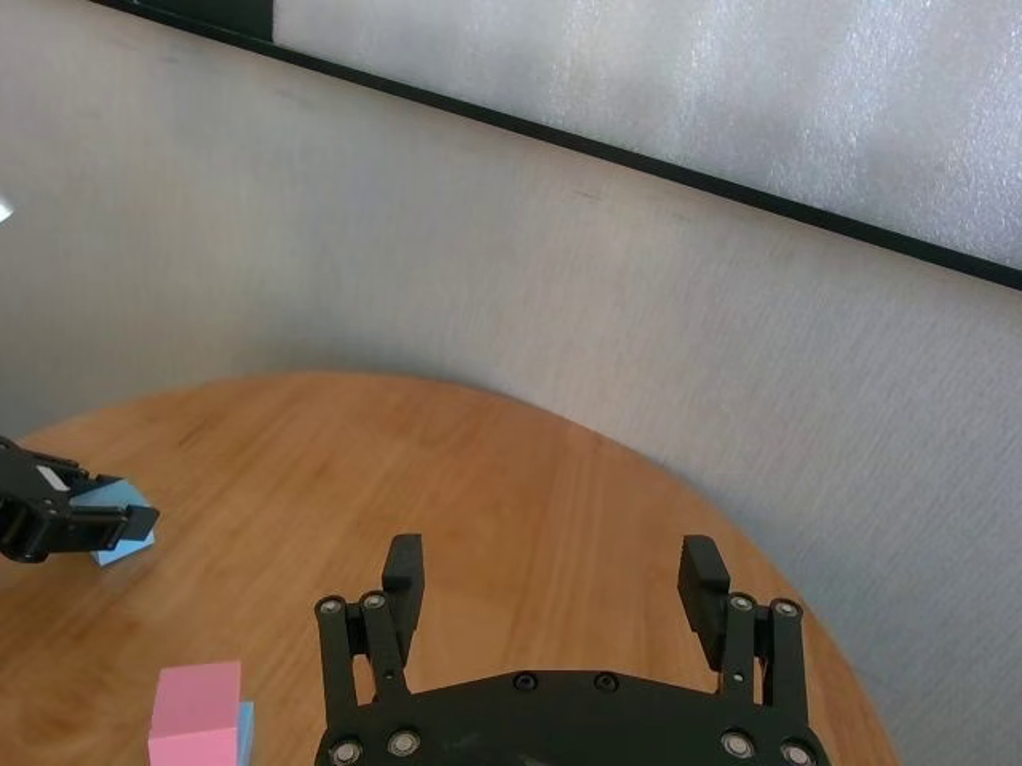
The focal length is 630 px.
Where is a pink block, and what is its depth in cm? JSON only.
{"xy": [194, 733], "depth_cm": 23.4}
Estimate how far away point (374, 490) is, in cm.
46.1
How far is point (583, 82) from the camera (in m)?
0.462
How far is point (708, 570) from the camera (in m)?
0.154
